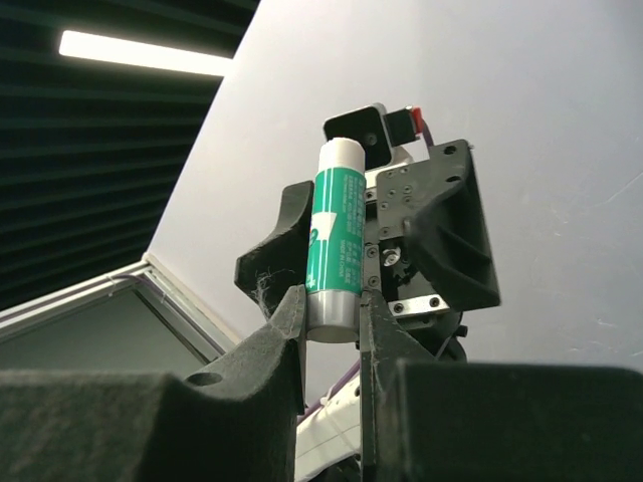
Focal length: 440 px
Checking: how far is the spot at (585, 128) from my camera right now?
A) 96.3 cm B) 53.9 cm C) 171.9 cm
B)
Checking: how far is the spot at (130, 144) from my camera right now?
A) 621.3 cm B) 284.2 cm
B)
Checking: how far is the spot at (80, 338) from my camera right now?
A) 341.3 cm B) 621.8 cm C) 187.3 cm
A)
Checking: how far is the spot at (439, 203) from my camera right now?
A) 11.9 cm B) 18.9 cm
B)
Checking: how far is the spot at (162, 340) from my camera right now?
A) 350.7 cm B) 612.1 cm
A)
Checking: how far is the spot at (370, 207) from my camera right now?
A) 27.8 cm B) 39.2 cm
A)
